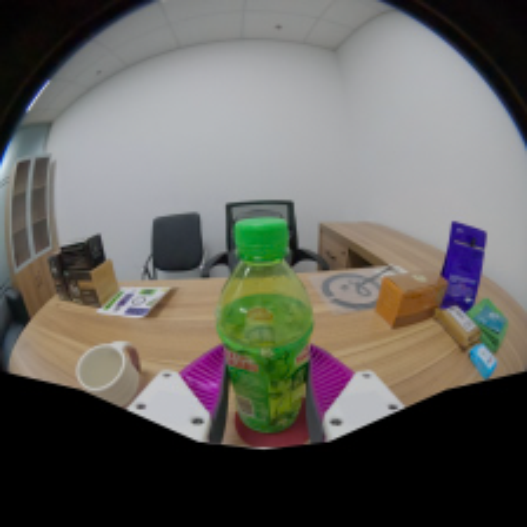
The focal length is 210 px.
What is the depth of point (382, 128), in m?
0.972
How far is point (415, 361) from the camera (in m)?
0.211
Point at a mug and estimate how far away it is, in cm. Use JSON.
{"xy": [109, 368], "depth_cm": 16.3}
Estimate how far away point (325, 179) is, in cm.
150.1
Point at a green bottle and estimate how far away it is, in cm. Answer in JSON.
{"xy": [267, 330], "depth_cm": 9.7}
